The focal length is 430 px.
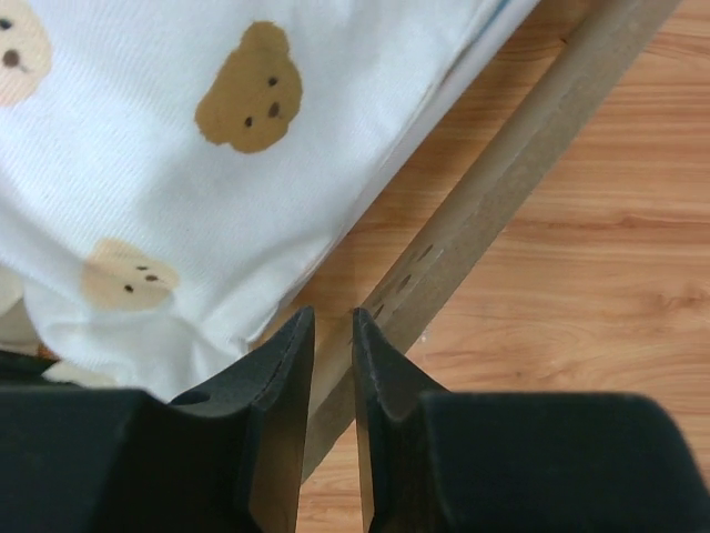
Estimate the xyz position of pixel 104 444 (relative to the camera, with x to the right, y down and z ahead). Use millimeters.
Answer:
(-18, 13, 31)

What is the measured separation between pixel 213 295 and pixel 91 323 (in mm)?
44

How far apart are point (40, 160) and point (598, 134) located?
1.063 feet

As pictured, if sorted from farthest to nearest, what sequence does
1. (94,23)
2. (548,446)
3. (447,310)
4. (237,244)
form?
(447,310), (237,244), (94,23), (548,446)

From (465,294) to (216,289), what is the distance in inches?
7.52

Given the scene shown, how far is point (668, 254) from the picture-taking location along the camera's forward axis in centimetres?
30.2

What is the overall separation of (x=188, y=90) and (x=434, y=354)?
0.230 m

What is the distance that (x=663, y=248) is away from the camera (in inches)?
11.88

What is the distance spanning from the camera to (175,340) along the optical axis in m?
0.161

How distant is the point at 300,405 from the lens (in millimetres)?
114

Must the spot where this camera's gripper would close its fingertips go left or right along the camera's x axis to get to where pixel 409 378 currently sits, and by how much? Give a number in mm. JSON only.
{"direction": "right", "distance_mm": 18}

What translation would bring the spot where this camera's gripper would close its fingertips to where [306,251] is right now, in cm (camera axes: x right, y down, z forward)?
(-1.1, -2.4, 2.2)

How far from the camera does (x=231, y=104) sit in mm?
136

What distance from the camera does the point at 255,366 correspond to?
3.64 inches

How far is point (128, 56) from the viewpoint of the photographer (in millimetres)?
121

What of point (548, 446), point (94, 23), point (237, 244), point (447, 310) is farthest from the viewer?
point (447, 310)

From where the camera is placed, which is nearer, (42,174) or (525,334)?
(42,174)

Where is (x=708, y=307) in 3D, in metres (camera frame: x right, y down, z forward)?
(0.252, 0.031, 0.302)

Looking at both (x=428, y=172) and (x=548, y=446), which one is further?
(x=428, y=172)

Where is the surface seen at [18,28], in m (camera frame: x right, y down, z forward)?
(-0.088, -0.062, 0.112)

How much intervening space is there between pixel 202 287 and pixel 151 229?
0.027 m

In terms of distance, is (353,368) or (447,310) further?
(447,310)

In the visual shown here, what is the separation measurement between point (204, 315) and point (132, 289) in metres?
0.027

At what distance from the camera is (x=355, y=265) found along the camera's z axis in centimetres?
29.7

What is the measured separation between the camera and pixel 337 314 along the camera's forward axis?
0.297 metres

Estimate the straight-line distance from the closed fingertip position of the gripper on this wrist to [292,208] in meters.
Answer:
0.043

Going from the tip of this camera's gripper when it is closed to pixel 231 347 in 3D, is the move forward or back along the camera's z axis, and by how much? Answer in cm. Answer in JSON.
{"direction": "forward", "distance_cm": 2.1}
